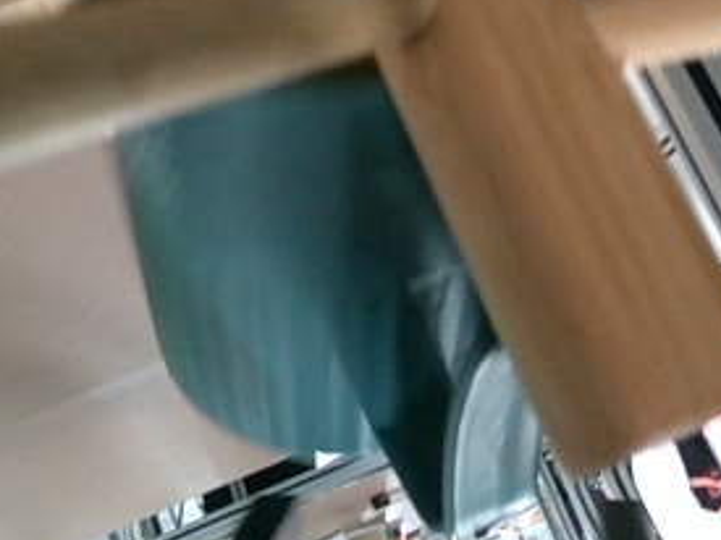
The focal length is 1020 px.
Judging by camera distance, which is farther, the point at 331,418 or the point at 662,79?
the point at 662,79

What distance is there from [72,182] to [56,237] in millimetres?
70

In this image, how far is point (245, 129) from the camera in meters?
0.129

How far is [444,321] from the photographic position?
0.144 metres

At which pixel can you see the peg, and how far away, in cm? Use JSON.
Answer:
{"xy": [30, 77], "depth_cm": 7.1}

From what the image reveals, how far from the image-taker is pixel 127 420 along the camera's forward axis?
115.7cm

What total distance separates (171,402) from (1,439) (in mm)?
180

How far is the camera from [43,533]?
1.543 meters

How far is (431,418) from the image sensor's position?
6.17 inches

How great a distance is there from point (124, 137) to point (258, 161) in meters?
0.024

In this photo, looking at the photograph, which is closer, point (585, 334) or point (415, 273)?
point (585, 334)

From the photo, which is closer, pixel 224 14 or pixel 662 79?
pixel 224 14

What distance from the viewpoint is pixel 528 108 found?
10.1cm

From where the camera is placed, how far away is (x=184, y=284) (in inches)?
6.17

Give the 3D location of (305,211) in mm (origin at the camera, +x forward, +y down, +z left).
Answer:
(136, -8, 7)

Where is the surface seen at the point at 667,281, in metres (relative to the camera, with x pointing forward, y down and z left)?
(0.094, 0.001, -0.029)

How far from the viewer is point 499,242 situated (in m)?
0.101

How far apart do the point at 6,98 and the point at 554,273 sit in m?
0.051
